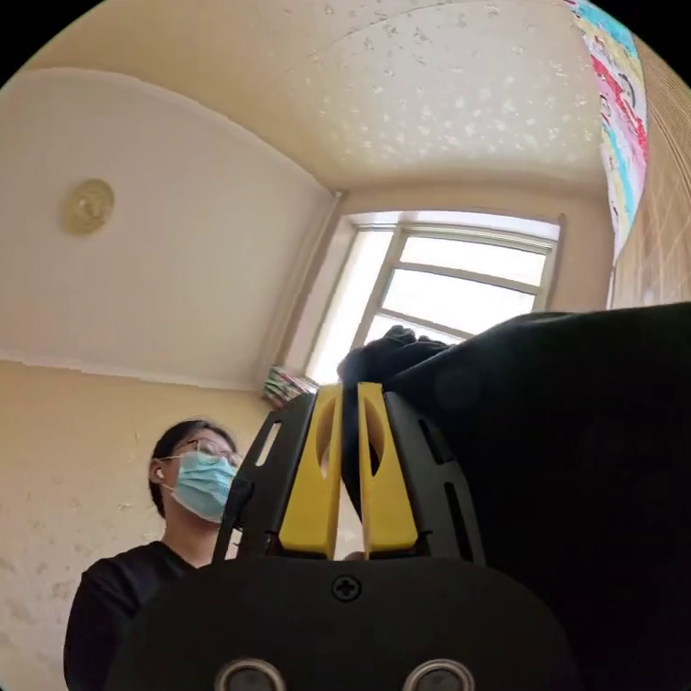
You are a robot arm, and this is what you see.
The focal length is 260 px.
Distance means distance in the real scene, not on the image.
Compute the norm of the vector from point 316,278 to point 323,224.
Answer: roughly 64 centimeters
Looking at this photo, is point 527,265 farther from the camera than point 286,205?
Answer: no
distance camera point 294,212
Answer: roughly 250 centimeters
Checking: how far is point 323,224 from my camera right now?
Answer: roughly 271 centimeters
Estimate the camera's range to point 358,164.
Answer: roughly 209 centimeters
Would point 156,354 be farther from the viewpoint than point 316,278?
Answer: no
